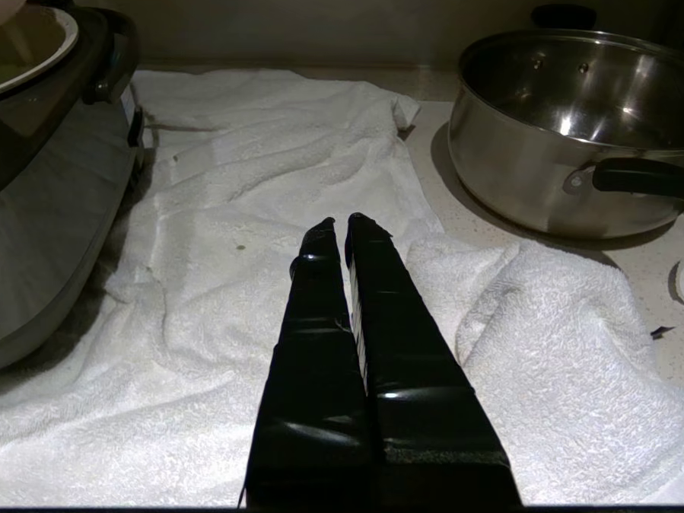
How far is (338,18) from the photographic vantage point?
2.072 feet

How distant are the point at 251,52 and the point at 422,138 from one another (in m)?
0.27

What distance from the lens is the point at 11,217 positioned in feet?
0.83

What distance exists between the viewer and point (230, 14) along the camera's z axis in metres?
0.63

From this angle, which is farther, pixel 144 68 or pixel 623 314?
pixel 144 68

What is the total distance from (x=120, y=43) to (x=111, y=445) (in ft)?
1.03

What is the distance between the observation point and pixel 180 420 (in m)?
0.31

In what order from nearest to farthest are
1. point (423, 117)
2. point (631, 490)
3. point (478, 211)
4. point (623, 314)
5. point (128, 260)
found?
point (631, 490) → point (623, 314) → point (128, 260) → point (478, 211) → point (423, 117)

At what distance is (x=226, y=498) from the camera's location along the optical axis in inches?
10.68

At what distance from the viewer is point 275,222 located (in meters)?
0.45

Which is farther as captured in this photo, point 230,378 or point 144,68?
point 144,68

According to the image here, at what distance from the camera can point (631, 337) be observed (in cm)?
29.8

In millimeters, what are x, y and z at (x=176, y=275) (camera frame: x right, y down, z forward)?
(-135, 16, 394)

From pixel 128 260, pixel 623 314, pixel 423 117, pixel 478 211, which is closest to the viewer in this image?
pixel 623 314

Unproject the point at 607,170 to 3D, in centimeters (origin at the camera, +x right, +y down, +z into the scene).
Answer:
(17.6, -5.8, 33.7)

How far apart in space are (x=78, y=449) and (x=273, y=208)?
261 millimetres

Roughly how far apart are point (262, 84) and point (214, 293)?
0.35 m

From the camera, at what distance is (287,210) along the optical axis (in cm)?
46.7

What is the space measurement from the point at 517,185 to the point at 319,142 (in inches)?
8.42

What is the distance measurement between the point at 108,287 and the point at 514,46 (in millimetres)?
477

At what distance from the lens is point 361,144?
0.54 m

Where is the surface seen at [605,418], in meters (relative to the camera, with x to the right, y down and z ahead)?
(0.139, 0.086, 0.268)

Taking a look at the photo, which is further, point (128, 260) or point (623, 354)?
point (128, 260)
